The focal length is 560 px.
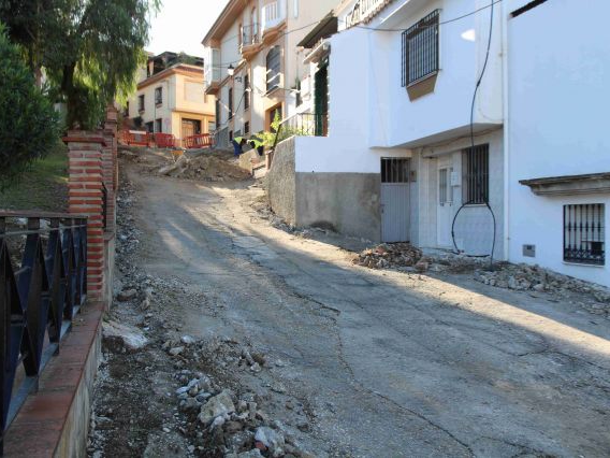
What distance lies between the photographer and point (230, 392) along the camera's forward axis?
4.09m

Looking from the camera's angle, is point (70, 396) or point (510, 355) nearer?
point (70, 396)

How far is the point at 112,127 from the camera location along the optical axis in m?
10.6

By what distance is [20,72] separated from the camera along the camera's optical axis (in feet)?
21.3

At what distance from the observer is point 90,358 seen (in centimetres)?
379

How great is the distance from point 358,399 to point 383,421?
41cm

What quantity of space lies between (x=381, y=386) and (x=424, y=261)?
566 centimetres

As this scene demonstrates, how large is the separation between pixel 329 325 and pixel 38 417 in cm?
419

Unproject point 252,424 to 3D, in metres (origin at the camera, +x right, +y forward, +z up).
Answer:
(-0.34, 3.63, -1.27)

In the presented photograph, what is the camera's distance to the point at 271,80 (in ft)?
76.1

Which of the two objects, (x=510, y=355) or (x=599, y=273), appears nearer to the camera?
(x=510, y=355)

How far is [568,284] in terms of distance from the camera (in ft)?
27.7

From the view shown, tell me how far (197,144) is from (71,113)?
22.4m

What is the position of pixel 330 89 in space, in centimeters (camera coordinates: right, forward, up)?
(63, 1375, 344)

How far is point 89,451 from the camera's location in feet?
10.7

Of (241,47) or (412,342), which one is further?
(241,47)

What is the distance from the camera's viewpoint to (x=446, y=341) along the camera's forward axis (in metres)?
6.00

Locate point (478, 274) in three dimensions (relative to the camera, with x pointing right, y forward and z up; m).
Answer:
(2.97, 9.45, -0.78)

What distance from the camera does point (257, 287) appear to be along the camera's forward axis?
25.6ft

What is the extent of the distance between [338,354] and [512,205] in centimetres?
586

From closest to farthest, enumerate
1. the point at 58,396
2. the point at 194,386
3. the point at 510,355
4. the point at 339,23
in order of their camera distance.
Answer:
the point at 58,396 → the point at 194,386 → the point at 510,355 → the point at 339,23

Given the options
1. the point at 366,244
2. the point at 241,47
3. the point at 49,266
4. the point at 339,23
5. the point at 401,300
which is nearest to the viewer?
the point at 49,266

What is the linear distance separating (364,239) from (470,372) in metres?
8.30
